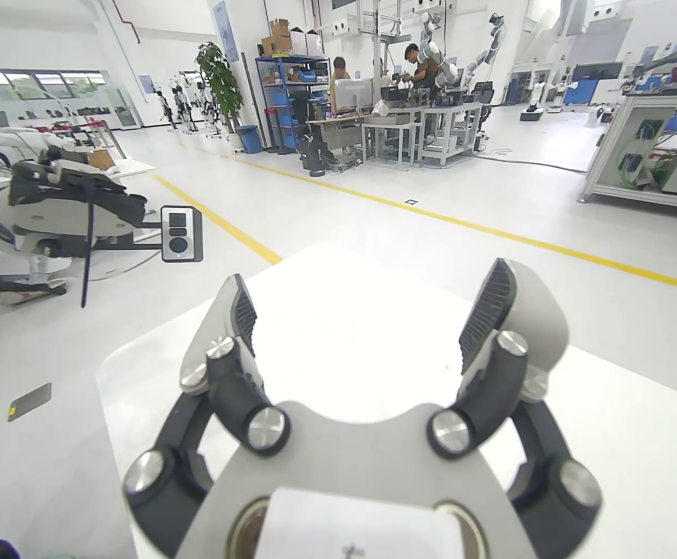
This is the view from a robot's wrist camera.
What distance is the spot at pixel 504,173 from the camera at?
It's roughly 299 cm from the lens.
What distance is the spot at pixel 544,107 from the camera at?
It's roughly 457 cm from the lens.
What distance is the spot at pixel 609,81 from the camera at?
It's roughly 367 cm from the lens.
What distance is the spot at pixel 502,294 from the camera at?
It's roughly 8 cm from the lens.
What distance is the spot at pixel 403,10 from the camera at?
It's roughly 317 cm from the lens.
